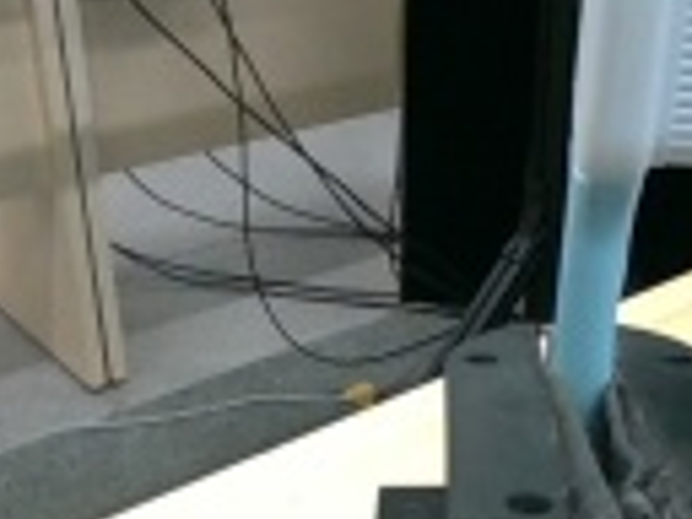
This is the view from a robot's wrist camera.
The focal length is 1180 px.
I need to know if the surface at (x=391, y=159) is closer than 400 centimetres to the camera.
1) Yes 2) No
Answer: 1
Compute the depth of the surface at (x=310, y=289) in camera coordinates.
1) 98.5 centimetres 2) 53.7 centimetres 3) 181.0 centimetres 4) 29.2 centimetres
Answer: 3
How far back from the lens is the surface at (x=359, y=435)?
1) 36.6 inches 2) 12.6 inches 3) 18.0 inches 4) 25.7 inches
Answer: 3
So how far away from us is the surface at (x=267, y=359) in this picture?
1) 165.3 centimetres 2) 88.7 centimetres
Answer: 1
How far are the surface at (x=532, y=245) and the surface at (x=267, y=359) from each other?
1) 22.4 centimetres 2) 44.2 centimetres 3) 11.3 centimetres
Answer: 2
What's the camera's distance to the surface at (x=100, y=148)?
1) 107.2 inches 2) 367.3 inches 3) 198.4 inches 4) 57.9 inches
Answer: 4
